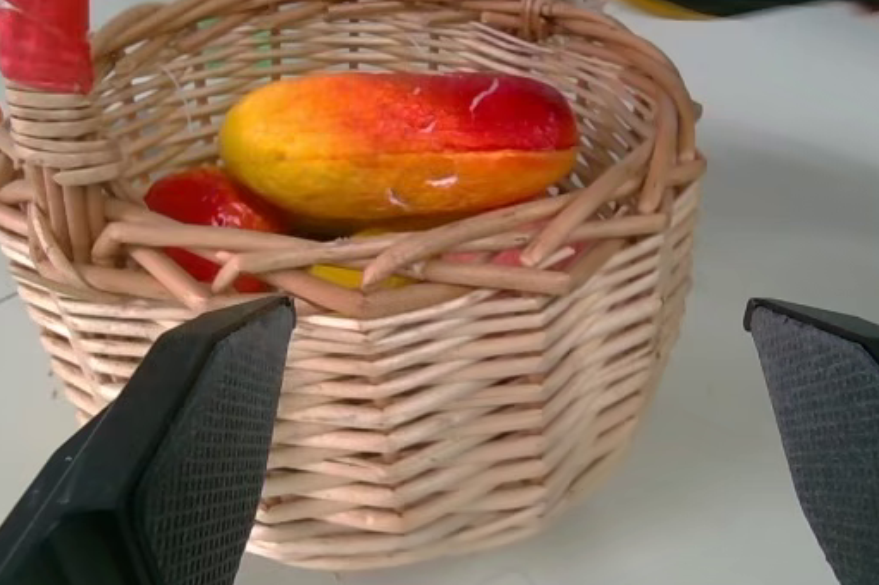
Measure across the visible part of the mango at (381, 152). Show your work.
Actual size ~ 11.2 cm
Edges: (221, 152), (575, 152)
Size in pixels = 575 - 221 = 354 px
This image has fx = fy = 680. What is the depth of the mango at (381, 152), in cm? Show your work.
Depth = focal length * actual size / size in pixels = 680 * 11.2 / 354 = 21.5 cm
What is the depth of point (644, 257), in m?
0.156
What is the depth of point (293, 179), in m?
0.206
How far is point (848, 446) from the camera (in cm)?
7.8
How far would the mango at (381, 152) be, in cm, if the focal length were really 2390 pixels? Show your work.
Depth = focal length * actual size / size in pixels = 2390 * 11.2 / 354 = 75.6 cm
